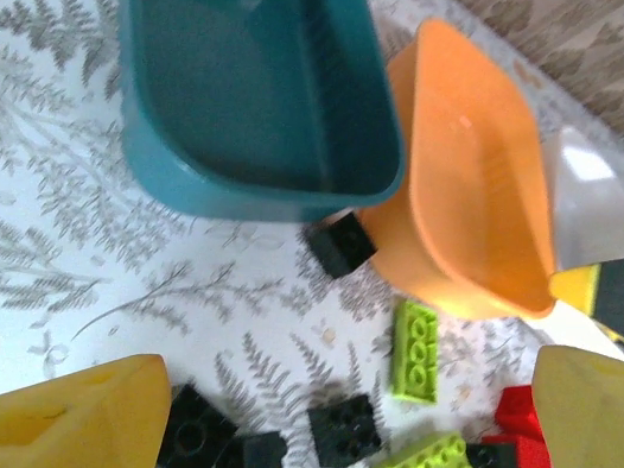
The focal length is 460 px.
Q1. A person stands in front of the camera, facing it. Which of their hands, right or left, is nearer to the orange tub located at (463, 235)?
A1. left

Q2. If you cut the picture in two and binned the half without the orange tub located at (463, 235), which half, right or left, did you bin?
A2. left

